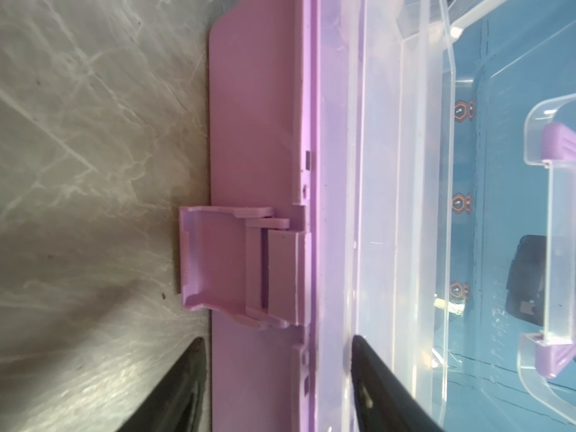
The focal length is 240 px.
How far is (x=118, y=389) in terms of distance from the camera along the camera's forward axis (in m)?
0.10

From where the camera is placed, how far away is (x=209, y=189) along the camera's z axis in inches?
5.44

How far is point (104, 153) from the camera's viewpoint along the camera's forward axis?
0.10m

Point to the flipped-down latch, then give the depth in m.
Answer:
[214,257], 0.118 m

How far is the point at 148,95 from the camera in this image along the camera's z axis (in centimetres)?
10.9

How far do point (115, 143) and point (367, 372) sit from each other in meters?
0.12

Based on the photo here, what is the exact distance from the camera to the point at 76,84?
8.8 cm

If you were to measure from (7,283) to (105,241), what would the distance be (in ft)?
0.10

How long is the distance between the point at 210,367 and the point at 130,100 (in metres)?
0.14

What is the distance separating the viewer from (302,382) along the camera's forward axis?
0.294 ft

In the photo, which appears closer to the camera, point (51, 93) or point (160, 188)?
point (51, 93)

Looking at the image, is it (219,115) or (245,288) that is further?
(219,115)

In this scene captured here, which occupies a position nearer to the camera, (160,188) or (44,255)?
(44,255)

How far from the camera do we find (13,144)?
76 mm

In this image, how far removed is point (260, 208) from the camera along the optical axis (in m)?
0.10

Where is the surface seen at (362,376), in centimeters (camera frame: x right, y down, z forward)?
(2.4, 4.9, 8.2)

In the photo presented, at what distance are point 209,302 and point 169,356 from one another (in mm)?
36

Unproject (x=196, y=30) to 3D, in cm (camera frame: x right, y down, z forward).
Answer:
(-5.0, -9.5, 12.8)
